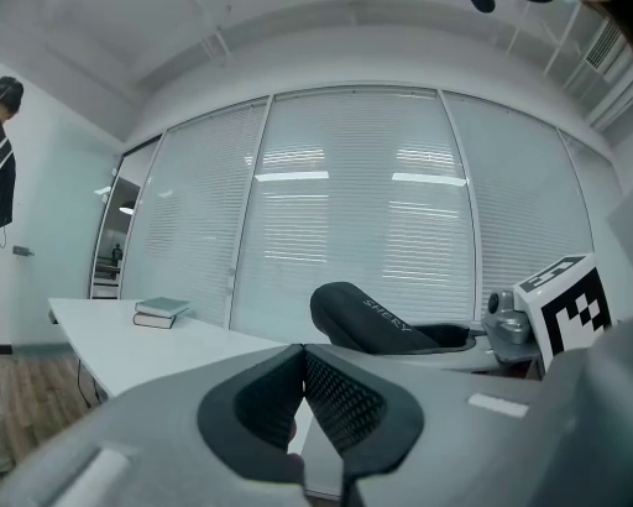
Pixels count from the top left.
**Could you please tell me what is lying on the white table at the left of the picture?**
Two stacked books

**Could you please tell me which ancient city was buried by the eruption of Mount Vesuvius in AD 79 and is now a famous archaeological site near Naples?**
Pompeii

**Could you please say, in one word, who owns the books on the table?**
Unknown

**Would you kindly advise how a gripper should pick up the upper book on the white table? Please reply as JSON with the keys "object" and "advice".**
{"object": "upper book", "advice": "Grip it gently by its edges, keep it closed and level, and avoid bending the cover."}

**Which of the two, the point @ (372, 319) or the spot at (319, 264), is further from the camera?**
The spot at (319, 264) lies farther out.

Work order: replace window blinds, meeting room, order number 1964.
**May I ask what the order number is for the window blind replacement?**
1964

